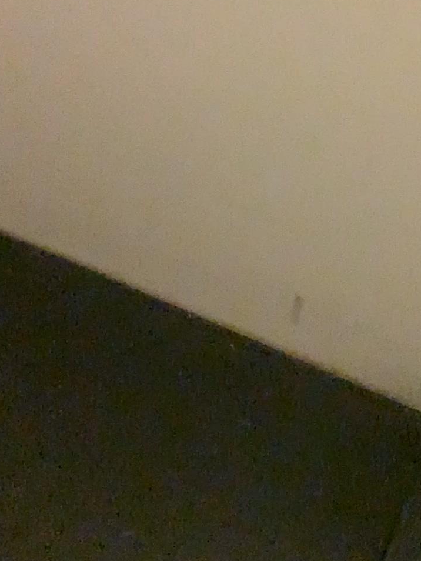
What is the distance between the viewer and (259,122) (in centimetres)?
124

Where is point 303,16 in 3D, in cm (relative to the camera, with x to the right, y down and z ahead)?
(11, -30, 106)

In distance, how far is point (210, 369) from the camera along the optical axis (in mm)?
1646

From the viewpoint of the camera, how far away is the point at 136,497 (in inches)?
60.0

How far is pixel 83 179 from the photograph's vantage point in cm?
156

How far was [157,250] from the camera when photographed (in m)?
1.62

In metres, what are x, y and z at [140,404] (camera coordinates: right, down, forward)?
(-0.12, 0.21, 1.61)

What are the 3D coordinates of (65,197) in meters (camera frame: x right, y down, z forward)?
(-0.25, -0.14, 1.63)

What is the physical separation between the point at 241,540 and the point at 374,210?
56 centimetres

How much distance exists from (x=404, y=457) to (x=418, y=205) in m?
0.49

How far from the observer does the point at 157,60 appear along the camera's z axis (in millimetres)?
1248

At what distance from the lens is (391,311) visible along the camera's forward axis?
55.7 inches

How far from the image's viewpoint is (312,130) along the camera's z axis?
1201mm

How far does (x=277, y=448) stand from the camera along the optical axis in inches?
61.4
